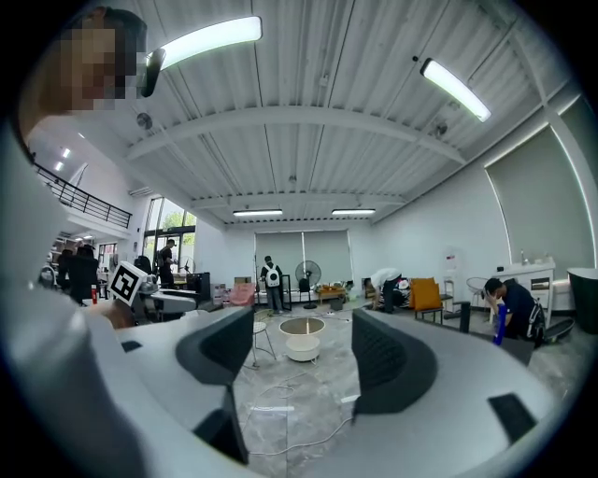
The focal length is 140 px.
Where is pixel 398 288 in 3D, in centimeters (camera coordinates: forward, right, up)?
(343.2, 273.0, -142.8)

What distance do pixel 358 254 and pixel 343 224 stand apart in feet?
4.12

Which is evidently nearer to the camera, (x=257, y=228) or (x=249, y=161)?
(x=249, y=161)

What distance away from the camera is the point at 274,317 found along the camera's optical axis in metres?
3.15

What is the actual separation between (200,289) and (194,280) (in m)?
0.34

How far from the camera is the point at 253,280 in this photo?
4.51 metres

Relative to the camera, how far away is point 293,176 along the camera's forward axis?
254.8 cm

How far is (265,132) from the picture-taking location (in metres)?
1.54

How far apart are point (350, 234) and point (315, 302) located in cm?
277.3

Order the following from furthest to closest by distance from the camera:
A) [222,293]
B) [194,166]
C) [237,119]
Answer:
[222,293]
[194,166]
[237,119]

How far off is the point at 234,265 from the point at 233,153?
3782 millimetres

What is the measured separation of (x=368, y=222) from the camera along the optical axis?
17.353ft

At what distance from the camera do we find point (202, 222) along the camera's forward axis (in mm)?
4755

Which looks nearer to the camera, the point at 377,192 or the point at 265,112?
the point at 265,112

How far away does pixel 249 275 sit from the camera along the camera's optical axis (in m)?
4.53

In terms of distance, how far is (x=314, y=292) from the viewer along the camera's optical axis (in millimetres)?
4493

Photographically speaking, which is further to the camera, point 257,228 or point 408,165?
point 257,228

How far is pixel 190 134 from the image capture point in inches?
45.61

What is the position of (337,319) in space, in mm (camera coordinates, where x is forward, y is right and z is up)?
(2812, 775, -1817)

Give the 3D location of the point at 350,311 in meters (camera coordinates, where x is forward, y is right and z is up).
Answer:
(3.258, 1.231, -1.883)

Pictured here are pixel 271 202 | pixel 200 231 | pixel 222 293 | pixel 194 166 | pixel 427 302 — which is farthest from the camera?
pixel 200 231

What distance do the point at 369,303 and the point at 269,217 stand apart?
4057 mm

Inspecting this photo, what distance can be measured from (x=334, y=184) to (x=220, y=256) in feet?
14.39
